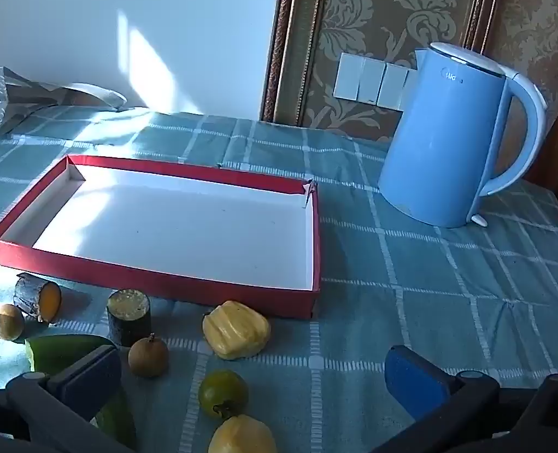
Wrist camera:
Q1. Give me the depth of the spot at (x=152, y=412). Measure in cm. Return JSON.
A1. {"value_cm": 25.5}

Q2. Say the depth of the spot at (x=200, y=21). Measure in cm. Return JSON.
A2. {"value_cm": 74.1}

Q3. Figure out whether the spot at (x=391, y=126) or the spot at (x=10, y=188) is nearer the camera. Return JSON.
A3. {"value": "spot at (x=10, y=188)"}

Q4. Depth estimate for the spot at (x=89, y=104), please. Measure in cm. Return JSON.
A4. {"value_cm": 71.7}

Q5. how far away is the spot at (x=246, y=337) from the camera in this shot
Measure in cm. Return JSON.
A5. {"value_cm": 30.3}

